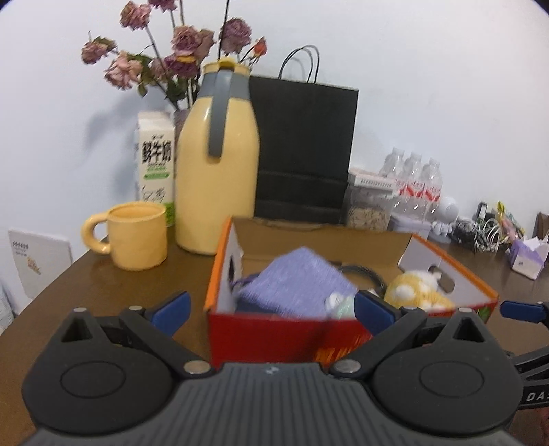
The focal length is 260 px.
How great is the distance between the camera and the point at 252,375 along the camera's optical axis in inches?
2.20

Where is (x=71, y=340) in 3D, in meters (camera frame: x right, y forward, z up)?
(-0.073, 0.065, -0.040)

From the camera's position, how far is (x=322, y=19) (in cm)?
48.8

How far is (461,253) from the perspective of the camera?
560 millimetres

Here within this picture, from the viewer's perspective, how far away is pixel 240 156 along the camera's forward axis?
0.375m

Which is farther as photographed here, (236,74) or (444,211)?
(444,211)

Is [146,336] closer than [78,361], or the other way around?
[78,361]

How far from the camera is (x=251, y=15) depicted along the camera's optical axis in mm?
480

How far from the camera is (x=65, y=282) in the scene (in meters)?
0.263

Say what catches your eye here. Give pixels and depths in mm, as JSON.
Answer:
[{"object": "purple cloth", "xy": [295, 285], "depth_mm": 266}, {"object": "milk carton", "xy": [156, 161], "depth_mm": 443}, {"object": "yellow mug", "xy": [137, 233], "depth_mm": 316}, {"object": "yellow jug", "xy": [216, 165], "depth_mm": 361}, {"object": "black paper bag", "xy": [302, 148], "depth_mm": 504}, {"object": "red cardboard box", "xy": [275, 335], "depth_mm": 182}]

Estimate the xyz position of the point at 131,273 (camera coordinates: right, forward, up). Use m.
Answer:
(-0.201, 0.323, -0.063)

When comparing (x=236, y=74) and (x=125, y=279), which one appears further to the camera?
(x=236, y=74)

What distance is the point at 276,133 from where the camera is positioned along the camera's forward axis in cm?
49.8

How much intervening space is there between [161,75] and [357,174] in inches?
17.80

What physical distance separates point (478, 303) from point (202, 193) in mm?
421

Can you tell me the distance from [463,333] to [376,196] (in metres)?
0.471

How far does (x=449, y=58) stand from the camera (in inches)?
20.05

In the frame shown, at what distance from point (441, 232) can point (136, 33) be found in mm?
1041
